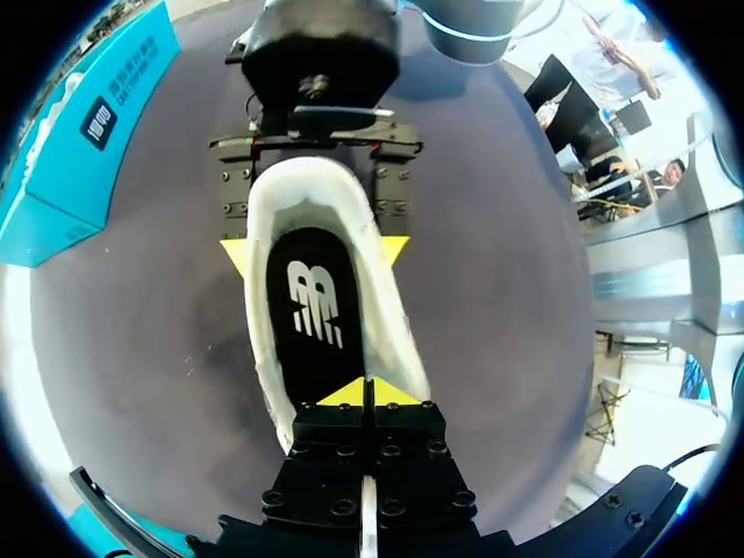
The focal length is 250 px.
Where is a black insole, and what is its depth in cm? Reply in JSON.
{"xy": [310, 281], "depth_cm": 15.5}
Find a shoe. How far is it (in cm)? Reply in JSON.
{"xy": [323, 307], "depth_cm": 15.6}
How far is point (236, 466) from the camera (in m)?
0.16
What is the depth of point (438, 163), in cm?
22.9
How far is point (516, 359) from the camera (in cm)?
22.9
